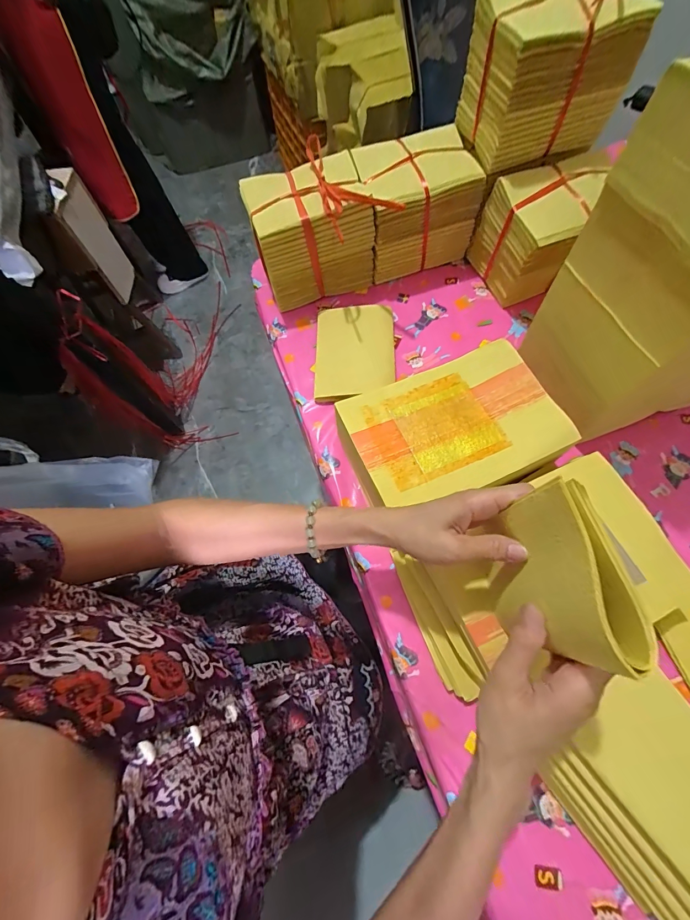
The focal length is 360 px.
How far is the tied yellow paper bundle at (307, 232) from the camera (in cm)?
55.7
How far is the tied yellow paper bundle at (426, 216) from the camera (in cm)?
56.8
